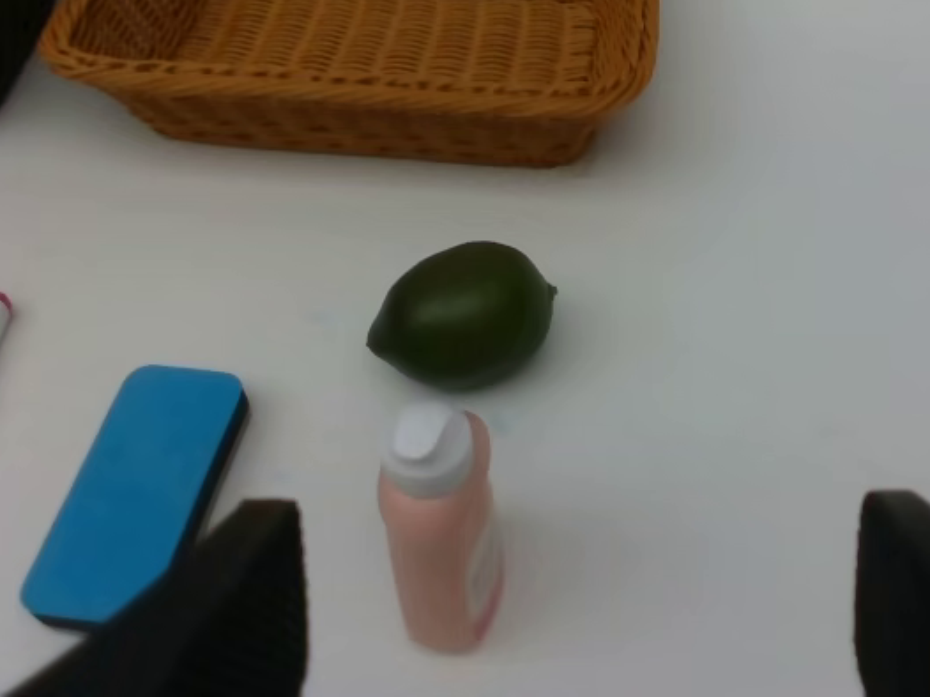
| the orange basket seen at (356,122) side-to-side offset | left: 9.3 cm |
| tool tip to the orange basket seen at (356,122) along axis | 39.6 cm |
